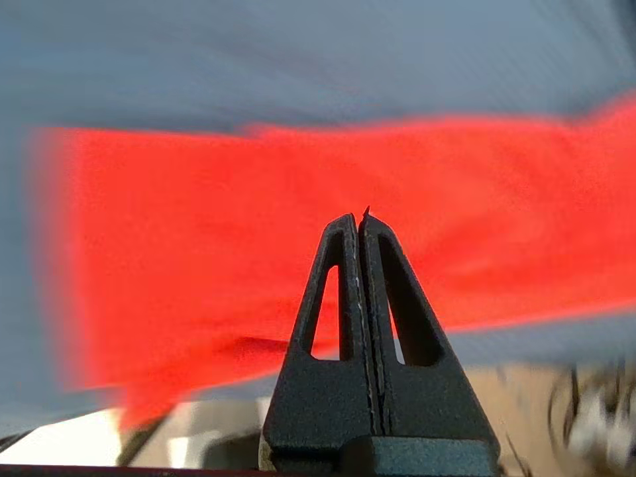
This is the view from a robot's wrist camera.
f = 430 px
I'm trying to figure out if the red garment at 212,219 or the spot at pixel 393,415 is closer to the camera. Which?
the spot at pixel 393,415

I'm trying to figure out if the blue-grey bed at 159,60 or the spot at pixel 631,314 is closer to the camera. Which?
the blue-grey bed at 159,60

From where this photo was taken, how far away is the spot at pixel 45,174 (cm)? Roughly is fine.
approx. 19 centimeters

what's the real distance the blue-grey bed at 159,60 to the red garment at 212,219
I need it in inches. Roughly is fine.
approx. 3 inches

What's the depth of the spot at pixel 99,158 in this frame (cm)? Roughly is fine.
approx. 19 centimeters

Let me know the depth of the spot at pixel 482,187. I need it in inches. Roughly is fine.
approx. 11 inches

